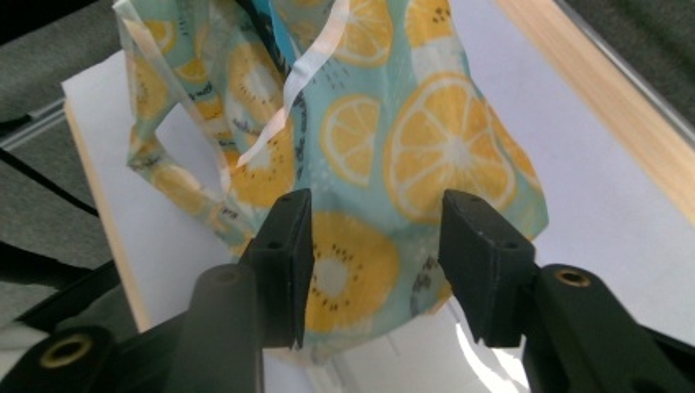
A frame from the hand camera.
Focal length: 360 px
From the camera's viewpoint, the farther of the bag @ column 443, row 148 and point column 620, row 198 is point column 620, row 198.
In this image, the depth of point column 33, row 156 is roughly 1190 millimeters.
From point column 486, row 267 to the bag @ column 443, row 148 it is 51 millimeters.
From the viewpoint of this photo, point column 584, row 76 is 388 millimeters away.
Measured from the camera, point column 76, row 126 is 426 millimeters away.
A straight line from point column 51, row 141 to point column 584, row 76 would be 1496 millimeters long.
